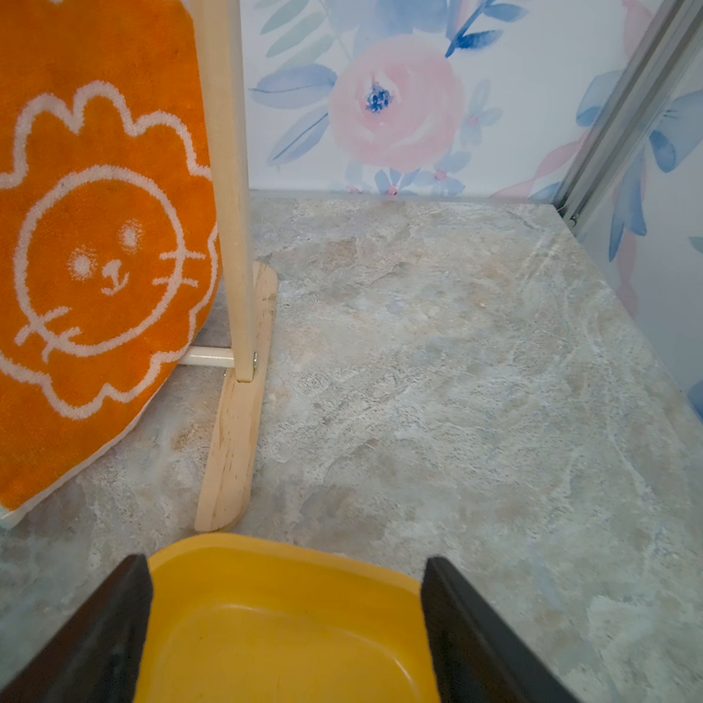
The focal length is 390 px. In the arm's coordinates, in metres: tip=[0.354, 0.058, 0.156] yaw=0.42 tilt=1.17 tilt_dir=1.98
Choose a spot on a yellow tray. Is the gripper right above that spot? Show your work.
Yellow tray: at (275, 621)
Where the gripper would land: (290, 650)
Gap right in the picture ≈ -0.008 m
Gap up in the picture ≈ 0.011 m
Picture right, in the arm's axes = (cos(yaw), sin(yaw)) = (cos(0.42), sin(0.42)) = (0.913, 0.408)
Picture up, in the arm's axes = (-sin(yaw), cos(yaw)) = (-0.408, 0.913)
Move = gap right * picture right + gap up * picture up = -0.008 * (0.913, 0.408) + 0.011 * (-0.408, 0.913) = (-0.012, 0.007) m
New position = tip + move = (0.354, 0.058) + (-0.012, 0.007) = (0.342, 0.065) m
Distance to move = sqrt((-0.012)^2 + 0.007^2) = 0.014 m
Lined up (within 0.02 m)? 0.014 < 0.02, so yes
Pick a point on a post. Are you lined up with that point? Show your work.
Post: at (217, 64)
Where the gripper would land: (290, 650)
Gap right in the picture ≈ -0.033 m
Gap up in the picture ≈ 0.149 m
Picture right, in the arm's axes = (cos(yaw), sin(yaw)) = (cos(0.42), sin(0.42)) = (0.913, 0.408)
Picture up, in the arm's axes = (-sin(yaw), cos(yaw)) = (-0.408, 0.913)
Move = gap right * picture right + gap up * picture up = -0.033 * (0.913, 0.408) + 0.149 * (-0.408, 0.913) = (-0.091, 0.123) m
New position = tip + move = (0.354, 0.058) + (-0.091, 0.123) = (0.263, 0.181) m
Distance to move = sqrt((-0.091)^2 + 0.123^2) = 0.153 m
Lined up (within 0.02 m)? 0.153 >= 0.02, so no
